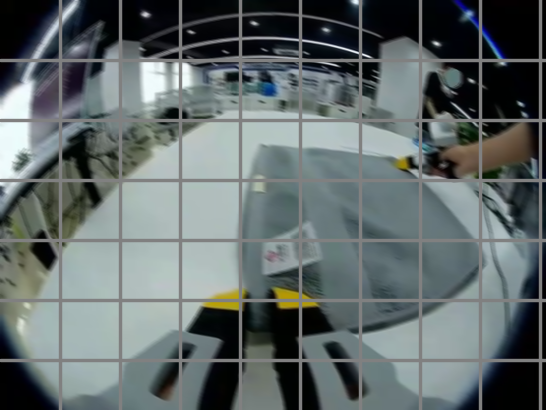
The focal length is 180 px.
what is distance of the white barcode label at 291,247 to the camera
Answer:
Measured from the camera, the white barcode label at 291,247 is 135 mm away.
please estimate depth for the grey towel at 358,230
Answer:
The camera is separated from the grey towel at 358,230 by 164 mm.
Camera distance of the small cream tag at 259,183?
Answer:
The distance from the camera to the small cream tag at 259,183 is 241 mm.
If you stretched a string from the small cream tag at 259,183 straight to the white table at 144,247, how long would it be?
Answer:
The small cream tag at 259,183 and the white table at 144,247 sit about 162 mm from each other.
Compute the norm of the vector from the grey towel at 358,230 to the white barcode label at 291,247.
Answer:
From the grey towel at 358,230 to the white barcode label at 291,247 it is 79 mm.
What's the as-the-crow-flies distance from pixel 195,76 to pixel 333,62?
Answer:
Going straight from pixel 195,76 to pixel 333,62 covers 4861 mm.
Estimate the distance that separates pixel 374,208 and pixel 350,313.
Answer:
distance from pixel 374,208 to pixel 350,313 is roughly 141 mm
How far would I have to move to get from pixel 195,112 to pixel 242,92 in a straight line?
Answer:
From pixel 195,112 to pixel 242,92 it is 3360 mm.
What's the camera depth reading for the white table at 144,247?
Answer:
The camera depth at the white table at 144,247 is 149 mm.
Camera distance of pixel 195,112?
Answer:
The photo places pixel 195,112 at a depth of 2264 mm.
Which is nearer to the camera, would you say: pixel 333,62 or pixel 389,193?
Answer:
Between pixel 333,62 and pixel 389,193, the one that comes first in depth is pixel 389,193.
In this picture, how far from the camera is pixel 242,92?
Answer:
The estimated depth of pixel 242,92 from the camera is 4803 mm.
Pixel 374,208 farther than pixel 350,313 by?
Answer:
With pixel 350,313 set to zero depth, pixel 374,208 sits at 96 mm.
